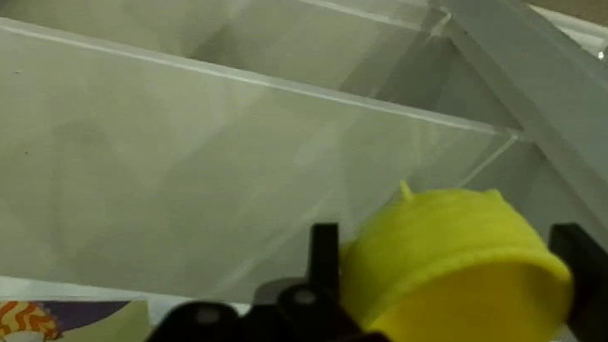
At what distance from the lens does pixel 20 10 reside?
0.754 metres

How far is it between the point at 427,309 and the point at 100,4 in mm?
704

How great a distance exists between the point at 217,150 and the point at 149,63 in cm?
9.5

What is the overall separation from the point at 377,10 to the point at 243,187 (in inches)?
13.87

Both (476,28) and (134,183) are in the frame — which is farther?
(476,28)

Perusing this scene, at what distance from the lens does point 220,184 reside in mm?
565

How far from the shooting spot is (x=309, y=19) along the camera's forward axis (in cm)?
78.9

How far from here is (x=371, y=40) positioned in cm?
81.0

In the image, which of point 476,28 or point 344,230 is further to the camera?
point 476,28

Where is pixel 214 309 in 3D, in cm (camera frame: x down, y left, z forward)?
(2.6, 1.7, 11.8)

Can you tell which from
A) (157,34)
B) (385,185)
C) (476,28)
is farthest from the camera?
(157,34)

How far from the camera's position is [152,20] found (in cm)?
77.4

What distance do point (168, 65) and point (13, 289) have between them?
0.925 feet

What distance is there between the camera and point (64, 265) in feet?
1.963

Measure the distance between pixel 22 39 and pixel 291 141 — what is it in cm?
22.6

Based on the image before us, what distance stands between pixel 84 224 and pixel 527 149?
0.417 meters

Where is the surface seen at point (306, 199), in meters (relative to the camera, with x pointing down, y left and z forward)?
(0.027, -0.002, 0.581)

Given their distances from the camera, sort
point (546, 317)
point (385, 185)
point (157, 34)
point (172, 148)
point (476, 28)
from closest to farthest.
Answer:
point (546, 317) < point (172, 148) < point (385, 185) < point (476, 28) < point (157, 34)

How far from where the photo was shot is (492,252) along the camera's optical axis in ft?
0.428

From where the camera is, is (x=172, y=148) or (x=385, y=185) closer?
(x=172, y=148)

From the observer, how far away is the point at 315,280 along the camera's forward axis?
0.439ft

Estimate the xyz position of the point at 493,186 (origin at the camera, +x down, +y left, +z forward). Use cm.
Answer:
(1.6, -18.4, 58.8)

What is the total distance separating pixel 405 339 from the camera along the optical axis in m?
0.158
